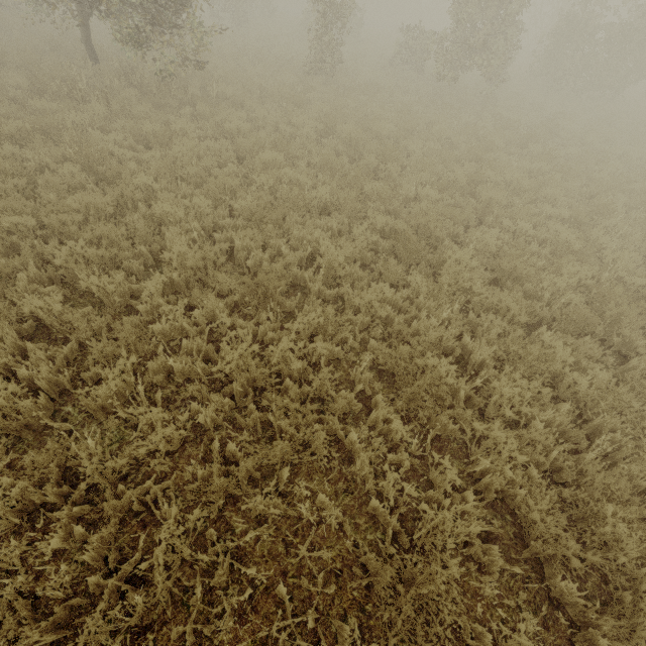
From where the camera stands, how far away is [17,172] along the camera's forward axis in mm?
6090

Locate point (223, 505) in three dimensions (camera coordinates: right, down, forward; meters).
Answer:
(-0.99, 1.81, 3.21)

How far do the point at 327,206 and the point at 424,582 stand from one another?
616cm

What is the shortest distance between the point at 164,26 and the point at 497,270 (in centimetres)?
1156

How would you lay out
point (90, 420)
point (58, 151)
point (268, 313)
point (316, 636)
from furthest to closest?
point (58, 151) > point (268, 313) > point (90, 420) > point (316, 636)

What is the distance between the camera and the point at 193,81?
11047 mm

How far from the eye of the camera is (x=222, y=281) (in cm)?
489

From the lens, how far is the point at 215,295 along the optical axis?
4883 millimetres

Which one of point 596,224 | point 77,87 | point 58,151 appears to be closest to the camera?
point 58,151

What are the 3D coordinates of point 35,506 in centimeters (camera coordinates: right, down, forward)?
(-268, 171, 302)

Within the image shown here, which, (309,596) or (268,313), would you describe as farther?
(268,313)

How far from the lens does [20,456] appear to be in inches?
129

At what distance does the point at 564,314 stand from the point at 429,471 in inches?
136

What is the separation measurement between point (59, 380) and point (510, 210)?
8824 mm

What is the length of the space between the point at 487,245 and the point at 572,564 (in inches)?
210

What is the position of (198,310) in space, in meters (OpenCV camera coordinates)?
(-1.74, -0.18, 4.51)

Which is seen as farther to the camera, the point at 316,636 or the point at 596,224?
the point at 596,224

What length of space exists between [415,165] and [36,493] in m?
10.0

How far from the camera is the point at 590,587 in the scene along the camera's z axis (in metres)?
3.11

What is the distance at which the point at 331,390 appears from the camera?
4.23 metres

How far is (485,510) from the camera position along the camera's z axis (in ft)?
11.1

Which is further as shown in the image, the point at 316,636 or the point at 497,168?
the point at 497,168

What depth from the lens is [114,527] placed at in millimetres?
2891
